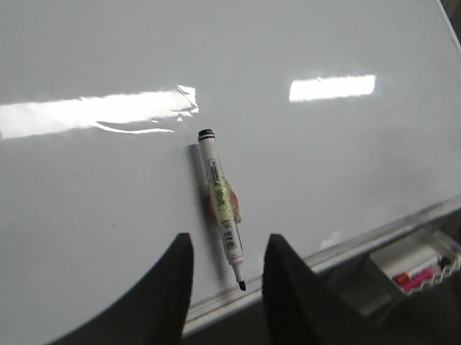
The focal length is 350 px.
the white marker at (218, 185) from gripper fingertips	190 mm
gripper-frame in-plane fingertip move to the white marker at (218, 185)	left: 8 mm, then down: 57 mm
